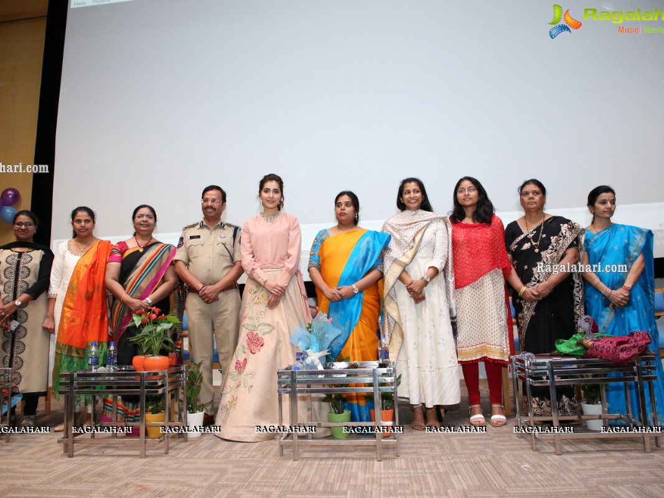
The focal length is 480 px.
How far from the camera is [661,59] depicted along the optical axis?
377 centimetres

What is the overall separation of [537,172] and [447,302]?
1.58 meters

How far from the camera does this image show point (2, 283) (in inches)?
121

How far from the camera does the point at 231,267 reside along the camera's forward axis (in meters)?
2.97

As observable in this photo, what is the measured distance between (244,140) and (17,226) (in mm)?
1800

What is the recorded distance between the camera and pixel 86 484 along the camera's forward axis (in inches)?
72.3

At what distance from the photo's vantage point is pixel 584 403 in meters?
2.45

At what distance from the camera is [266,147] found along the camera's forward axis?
4003 millimetres

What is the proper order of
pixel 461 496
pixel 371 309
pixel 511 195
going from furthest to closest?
1. pixel 511 195
2. pixel 371 309
3. pixel 461 496

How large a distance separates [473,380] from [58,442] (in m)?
2.23

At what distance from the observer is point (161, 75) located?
167 inches

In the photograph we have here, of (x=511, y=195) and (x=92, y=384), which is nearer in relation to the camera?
(x=92, y=384)

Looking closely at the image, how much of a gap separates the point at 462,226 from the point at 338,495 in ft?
5.75

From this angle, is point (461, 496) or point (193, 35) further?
point (193, 35)

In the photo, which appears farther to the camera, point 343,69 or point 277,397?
point 343,69

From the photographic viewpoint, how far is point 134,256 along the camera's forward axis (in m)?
2.96

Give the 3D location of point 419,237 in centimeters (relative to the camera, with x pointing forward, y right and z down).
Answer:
(279, 51, -7)

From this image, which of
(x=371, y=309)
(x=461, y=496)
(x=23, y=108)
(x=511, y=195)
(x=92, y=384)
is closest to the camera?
(x=461, y=496)

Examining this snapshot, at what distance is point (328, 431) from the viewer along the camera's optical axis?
2.54m

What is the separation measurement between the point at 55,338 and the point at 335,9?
344 centimetres

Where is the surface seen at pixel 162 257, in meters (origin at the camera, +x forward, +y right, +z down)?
(2.99, -1.07, 0.05)

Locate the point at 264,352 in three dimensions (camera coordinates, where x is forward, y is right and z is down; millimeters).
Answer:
(2627, -372, 572)

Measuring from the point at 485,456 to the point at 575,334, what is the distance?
0.75 metres
